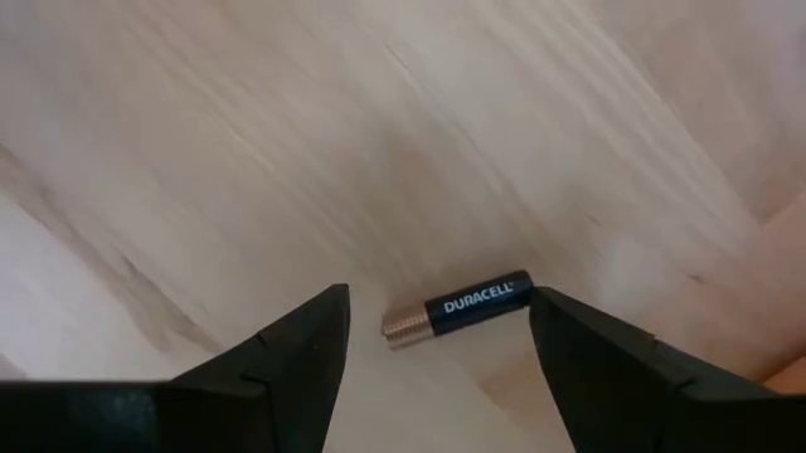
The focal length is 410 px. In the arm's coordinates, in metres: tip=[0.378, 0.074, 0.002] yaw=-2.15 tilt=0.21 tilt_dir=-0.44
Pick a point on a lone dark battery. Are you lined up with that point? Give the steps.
Lone dark battery: at (460, 308)
Spot straight below the gripper: (443, 293)
Error right in the picture ≈ 0.005 m
Error up in the picture ≈ -0.004 m
Picture right, in the arm's axes = (cos(yaw), sin(yaw)) = (cos(-2.15), sin(-2.15)) = (-0.547, -0.837)
Picture up, in the arm's axes = (-sin(yaw), cos(yaw)) = (0.837, -0.547)
Move = error right × picture right + error up × picture up = 0.005 × (-0.547, -0.837) + (-0.004) × (0.837, -0.547) = (-0.006, -0.002) m
New position = tip + move = (0.378, 0.074) + (-0.006, -0.002) = (0.372, 0.072) m
Distance to move = √((-0.006)² + (-0.002)²) = 0.006 m
Lined up (within 0.02 m)? 0.006 < 0.02, so yes
